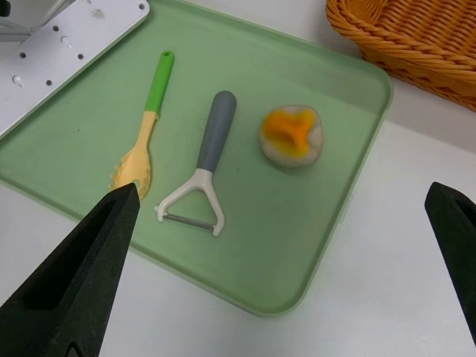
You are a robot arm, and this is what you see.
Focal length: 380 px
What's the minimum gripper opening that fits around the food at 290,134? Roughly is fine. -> about 0.06 meters
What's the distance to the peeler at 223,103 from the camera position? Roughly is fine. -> about 0.37 meters
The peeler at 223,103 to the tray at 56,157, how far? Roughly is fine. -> about 0.19 meters
